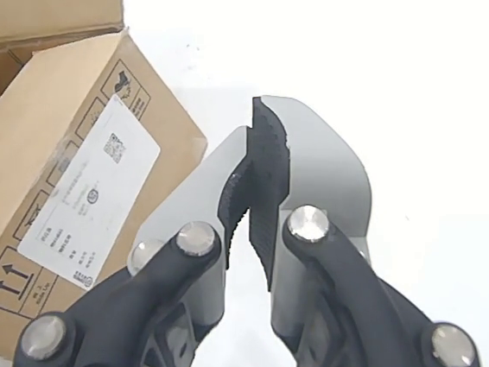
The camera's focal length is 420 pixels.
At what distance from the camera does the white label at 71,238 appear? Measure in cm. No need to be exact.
28 centimetres
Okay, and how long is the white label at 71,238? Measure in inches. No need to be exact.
5 inches
